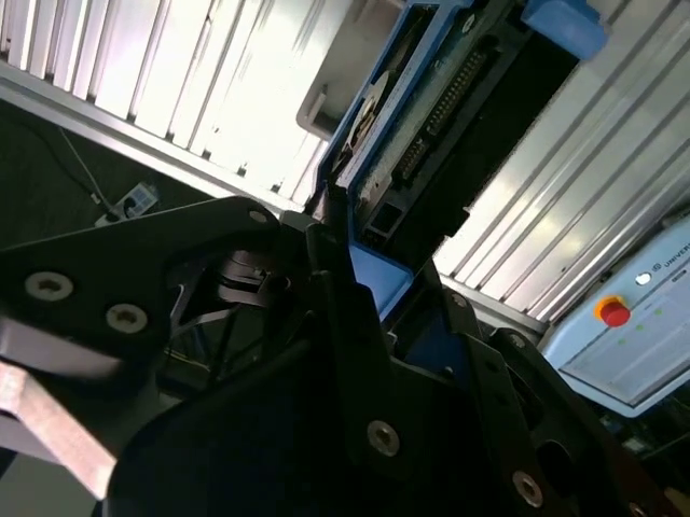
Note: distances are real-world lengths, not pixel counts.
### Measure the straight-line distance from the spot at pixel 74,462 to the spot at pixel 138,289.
I'd say 2.7 cm.

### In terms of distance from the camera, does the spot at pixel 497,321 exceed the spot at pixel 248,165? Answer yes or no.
Yes.

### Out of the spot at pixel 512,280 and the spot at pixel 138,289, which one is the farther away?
The spot at pixel 512,280 is more distant.

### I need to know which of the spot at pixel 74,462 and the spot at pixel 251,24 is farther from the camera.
I think the spot at pixel 251,24.

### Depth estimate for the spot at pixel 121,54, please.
39.8 cm from the camera.

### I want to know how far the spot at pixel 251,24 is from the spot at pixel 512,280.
Close to 41.0 cm.

